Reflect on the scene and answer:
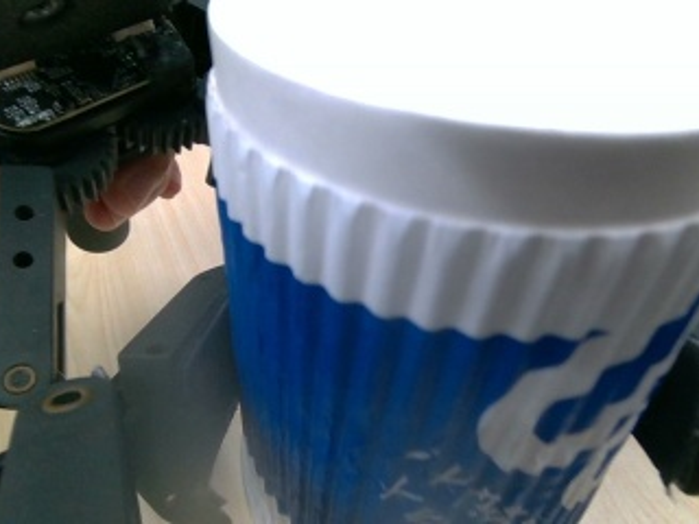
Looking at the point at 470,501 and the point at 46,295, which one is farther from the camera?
the point at 46,295

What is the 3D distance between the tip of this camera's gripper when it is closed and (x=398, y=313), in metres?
0.065

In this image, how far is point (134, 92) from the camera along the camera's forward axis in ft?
0.366

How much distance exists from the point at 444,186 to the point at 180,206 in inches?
14.00

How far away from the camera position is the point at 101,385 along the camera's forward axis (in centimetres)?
6.4

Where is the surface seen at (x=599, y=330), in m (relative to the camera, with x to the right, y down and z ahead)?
(0.025, 0.007, 0.047)

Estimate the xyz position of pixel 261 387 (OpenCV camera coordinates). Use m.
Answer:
(-0.012, 0.017, 0.065)

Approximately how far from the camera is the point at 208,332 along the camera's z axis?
0.073m

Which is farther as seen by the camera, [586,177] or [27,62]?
[27,62]

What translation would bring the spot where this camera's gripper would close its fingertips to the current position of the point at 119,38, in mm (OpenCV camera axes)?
(-69, -59, 2)

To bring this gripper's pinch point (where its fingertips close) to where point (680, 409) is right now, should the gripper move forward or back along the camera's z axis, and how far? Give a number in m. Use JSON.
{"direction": "back", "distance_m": 0.039}

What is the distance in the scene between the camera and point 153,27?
117mm

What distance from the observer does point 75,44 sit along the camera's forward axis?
0.358 feet

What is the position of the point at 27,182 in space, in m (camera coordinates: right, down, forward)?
(-0.068, -0.017, 0.103)

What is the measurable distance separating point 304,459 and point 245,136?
0.141ft

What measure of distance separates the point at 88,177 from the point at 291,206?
85mm

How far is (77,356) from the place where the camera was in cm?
28.1

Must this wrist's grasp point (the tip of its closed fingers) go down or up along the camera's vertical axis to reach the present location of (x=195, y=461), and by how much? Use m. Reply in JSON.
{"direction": "down", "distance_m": 0.023}

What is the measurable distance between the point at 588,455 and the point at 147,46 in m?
0.123

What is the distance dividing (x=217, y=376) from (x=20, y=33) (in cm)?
8.2

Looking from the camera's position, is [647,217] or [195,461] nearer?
[647,217]

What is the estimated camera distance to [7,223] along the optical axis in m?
0.098

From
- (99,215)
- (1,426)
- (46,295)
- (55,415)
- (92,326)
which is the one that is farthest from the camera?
(92,326)

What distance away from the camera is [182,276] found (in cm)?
31.7

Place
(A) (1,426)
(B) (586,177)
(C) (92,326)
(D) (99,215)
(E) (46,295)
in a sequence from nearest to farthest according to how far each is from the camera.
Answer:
(B) (586,177)
(E) (46,295)
(D) (99,215)
(A) (1,426)
(C) (92,326)

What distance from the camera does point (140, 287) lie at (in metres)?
0.313

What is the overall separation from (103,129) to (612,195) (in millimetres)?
111
